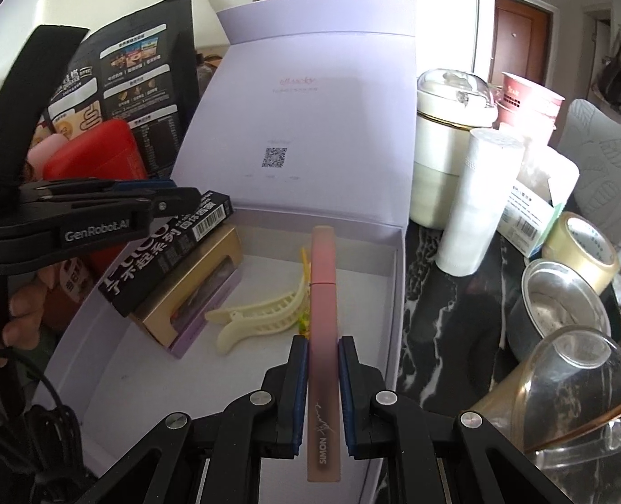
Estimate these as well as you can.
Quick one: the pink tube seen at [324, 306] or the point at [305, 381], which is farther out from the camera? The pink tube seen at [324, 306]
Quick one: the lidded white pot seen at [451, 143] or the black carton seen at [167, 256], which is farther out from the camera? The lidded white pot
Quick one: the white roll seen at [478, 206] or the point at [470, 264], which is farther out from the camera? The point at [470, 264]
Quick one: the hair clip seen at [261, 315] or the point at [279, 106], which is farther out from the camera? The point at [279, 106]
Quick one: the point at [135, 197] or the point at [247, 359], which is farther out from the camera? The point at [247, 359]
